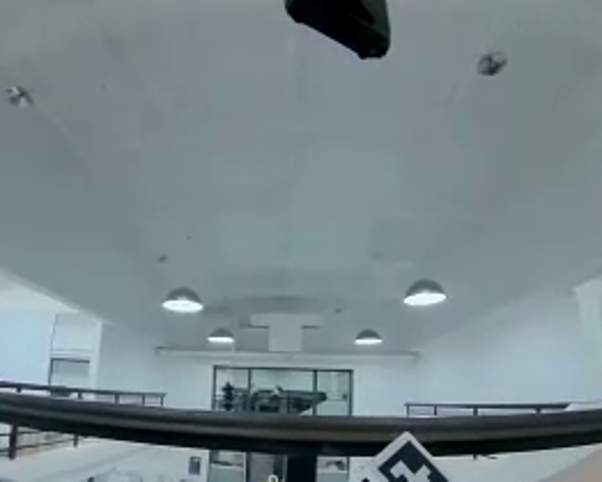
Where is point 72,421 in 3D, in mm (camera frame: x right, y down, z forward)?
(-470, 364, 550)

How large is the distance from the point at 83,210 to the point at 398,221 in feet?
12.993

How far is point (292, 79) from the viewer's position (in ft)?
9.634

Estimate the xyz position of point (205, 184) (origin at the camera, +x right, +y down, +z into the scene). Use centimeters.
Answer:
(-106.6, -67.4, 396.3)

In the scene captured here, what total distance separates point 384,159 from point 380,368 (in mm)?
4156

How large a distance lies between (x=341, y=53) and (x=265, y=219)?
2.317 metres

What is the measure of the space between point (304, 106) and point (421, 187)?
1723 mm

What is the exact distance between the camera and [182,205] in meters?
4.217

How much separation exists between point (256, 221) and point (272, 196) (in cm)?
54.2

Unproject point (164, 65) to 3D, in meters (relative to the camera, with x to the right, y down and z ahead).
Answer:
(-1.025, -1.476, 2.655)

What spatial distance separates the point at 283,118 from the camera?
10.782 ft

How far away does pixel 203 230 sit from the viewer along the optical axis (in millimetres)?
4718

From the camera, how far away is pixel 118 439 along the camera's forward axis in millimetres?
558

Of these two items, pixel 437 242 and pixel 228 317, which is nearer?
pixel 437 242

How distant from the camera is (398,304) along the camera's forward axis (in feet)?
21.821

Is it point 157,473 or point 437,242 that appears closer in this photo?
point 437,242

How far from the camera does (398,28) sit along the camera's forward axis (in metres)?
2.562

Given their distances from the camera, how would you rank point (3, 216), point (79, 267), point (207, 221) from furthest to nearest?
point (207, 221) → point (79, 267) → point (3, 216)

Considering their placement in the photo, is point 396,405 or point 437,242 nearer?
point 437,242

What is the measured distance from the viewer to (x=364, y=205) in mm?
4444

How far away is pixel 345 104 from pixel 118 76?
194.3 centimetres

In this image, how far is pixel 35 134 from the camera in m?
2.873

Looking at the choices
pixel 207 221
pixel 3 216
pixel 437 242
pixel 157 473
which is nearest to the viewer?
pixel 3 216
